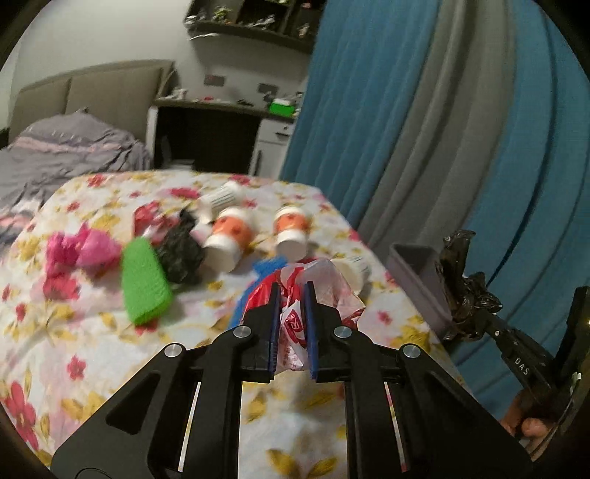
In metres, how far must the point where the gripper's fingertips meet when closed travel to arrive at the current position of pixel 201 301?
0.185

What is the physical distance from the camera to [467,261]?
0.451 metres

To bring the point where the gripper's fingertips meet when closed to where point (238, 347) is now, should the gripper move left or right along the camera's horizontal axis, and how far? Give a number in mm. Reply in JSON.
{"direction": "left", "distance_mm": 19}

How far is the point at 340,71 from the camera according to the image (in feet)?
2.789

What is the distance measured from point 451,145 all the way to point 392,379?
627 mm

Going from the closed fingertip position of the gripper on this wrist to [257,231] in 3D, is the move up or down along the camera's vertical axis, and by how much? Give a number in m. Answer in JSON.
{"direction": "up", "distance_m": 0.043}

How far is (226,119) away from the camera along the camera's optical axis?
1330 millimetres

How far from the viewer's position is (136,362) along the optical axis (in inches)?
6.48

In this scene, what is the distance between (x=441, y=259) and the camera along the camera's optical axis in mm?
186

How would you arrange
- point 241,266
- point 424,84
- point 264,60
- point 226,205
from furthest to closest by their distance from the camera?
1. point 264,60
2. point 424,84
3. point 226,205
4. point 241,266

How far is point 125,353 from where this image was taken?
0.545 ft

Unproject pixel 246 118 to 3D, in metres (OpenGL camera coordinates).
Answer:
(-0.305, 0.768, -1.305)

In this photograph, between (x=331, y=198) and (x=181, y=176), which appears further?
(x=331, y=198)

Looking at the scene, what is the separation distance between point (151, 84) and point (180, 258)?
1.591 meters

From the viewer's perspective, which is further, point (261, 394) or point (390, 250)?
point (390, 250)

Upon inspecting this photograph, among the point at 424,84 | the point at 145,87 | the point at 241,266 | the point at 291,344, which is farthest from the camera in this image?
the point at 145,87

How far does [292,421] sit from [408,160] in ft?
2.097

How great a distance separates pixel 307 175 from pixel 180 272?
0.981m

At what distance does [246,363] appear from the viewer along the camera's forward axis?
0.218 feet

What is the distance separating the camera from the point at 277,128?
1306 millimetres

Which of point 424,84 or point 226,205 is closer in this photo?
point 226,205

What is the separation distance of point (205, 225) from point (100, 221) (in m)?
0.220

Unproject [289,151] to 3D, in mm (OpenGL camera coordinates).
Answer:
(-23, 529, -1343)

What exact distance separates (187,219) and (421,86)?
0.693m

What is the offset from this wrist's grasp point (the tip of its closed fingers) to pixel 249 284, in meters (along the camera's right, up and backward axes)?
(-0.063, -0.035, -0.183)

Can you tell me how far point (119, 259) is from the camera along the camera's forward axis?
0.771 feet

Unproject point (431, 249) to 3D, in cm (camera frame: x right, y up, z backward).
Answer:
(37.7, -3.7, -53.1)
